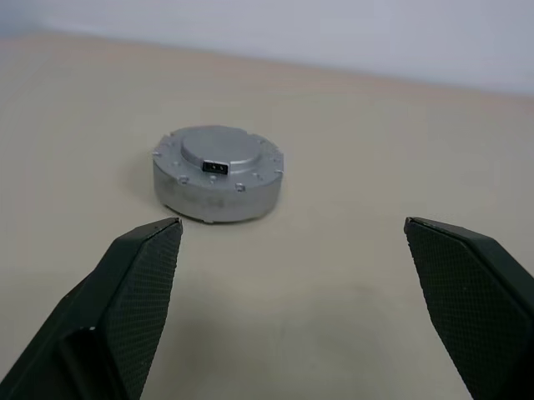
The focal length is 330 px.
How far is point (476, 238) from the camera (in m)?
0.08
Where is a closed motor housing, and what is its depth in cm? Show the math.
Location: (218, 173)
Endpoints: (153, 174), (283, 174)
Apparent span = 283 - 153 = 130 px
Real span ≈ 7.8 cm
Distance = focal length · real span / apparent span = 330 · 7.8 / 130 = 19.8 cm
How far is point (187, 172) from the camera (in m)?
0.19
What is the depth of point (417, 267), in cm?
9.7
